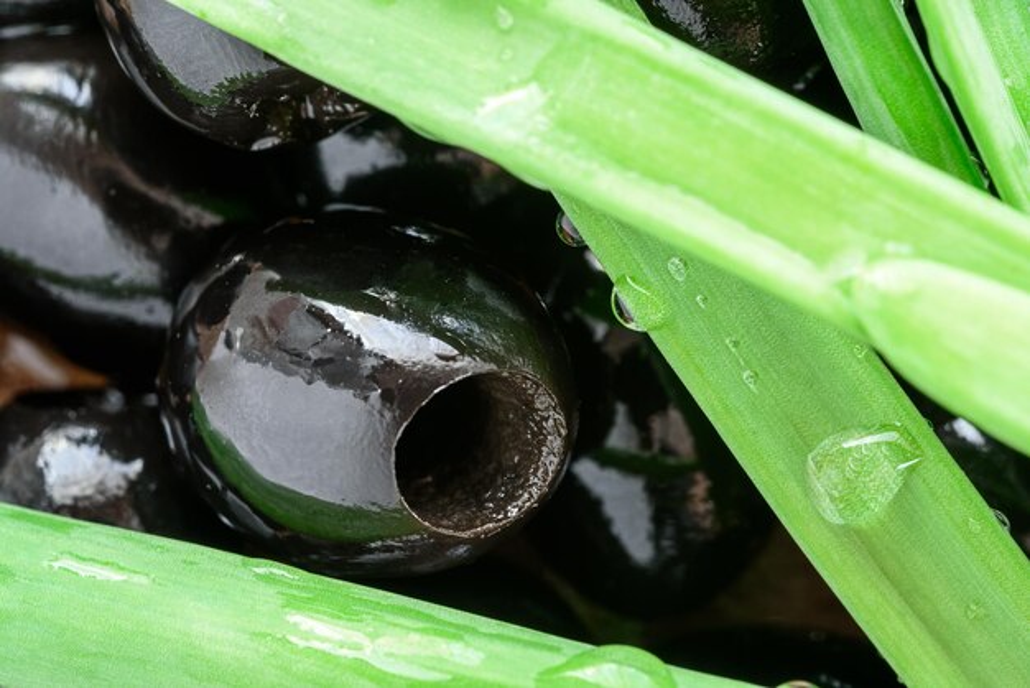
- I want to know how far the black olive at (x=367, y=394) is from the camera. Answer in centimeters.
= 9.1
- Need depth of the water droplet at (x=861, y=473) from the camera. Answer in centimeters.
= 8.5
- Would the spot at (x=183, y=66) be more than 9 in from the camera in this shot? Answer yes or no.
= No.
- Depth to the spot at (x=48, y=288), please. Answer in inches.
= 4.1
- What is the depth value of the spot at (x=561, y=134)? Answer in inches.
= 3.0
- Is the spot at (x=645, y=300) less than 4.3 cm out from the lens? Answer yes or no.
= No.
